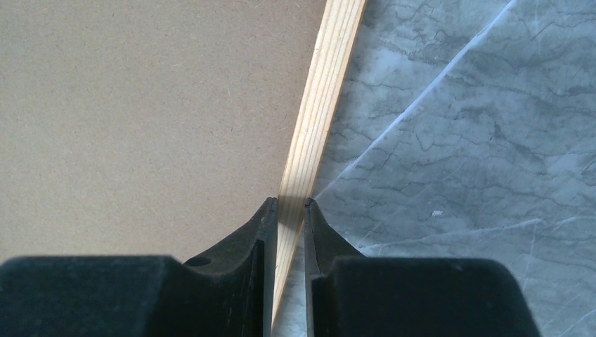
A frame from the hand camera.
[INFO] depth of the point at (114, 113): 16 cm
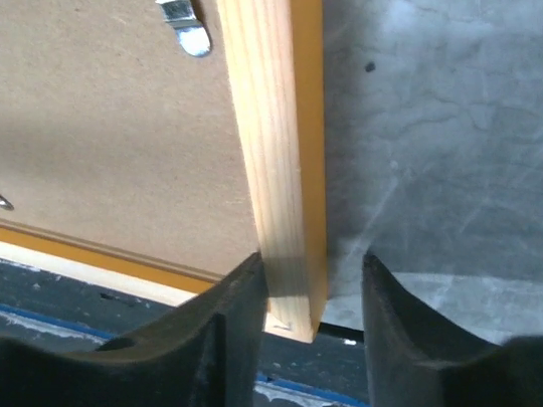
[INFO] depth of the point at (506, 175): 10 cm
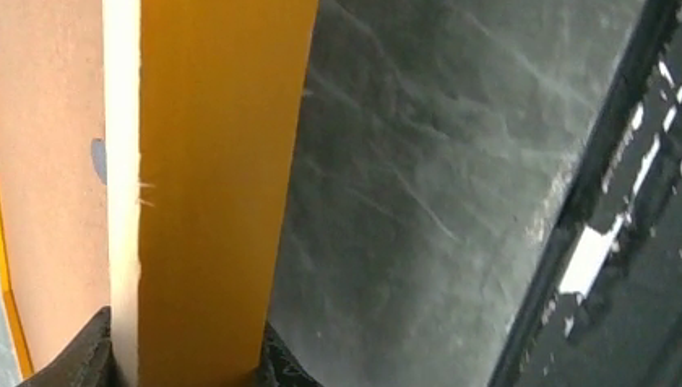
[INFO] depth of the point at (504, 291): 29 cm
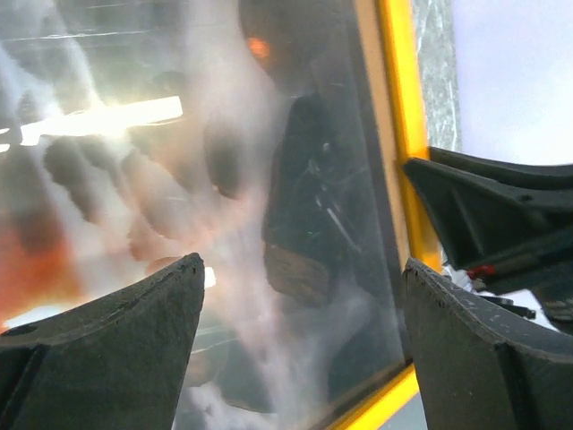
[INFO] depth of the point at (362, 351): 27 cm
